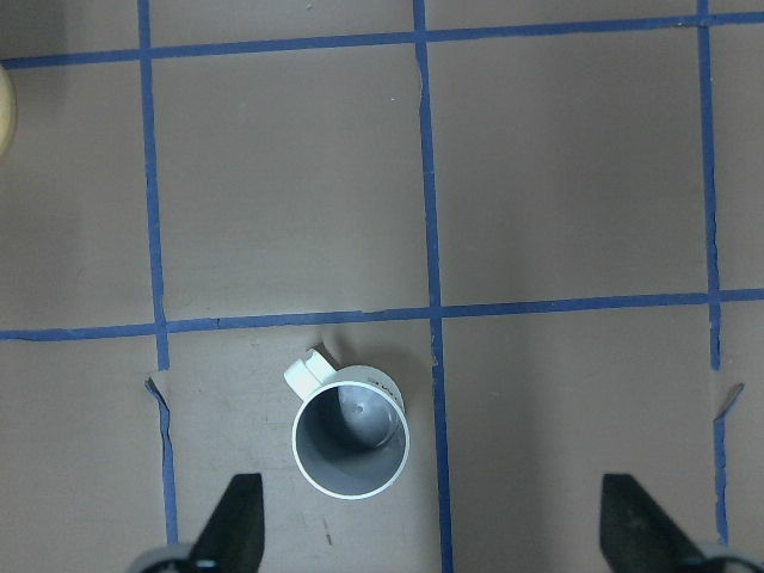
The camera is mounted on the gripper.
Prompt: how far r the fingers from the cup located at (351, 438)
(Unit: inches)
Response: 13.2 inches

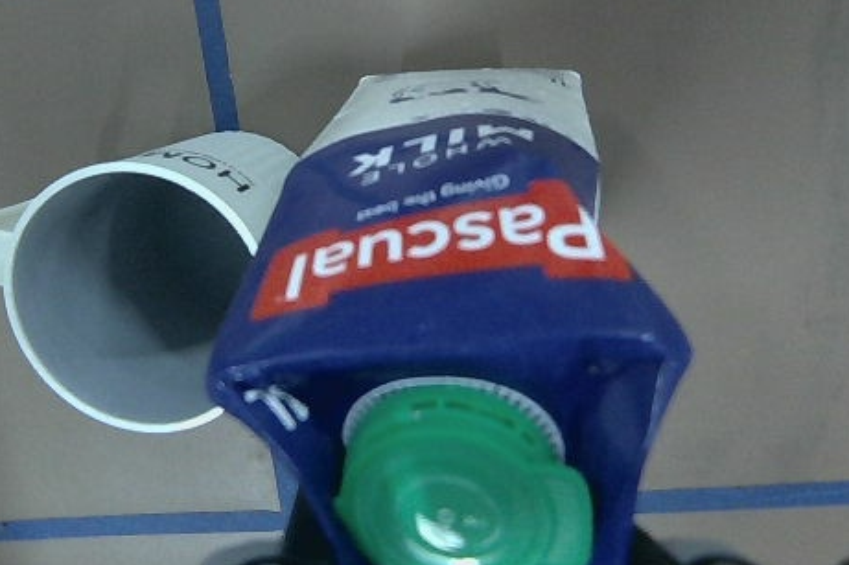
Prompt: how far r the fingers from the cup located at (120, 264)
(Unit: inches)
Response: 7.2 inches

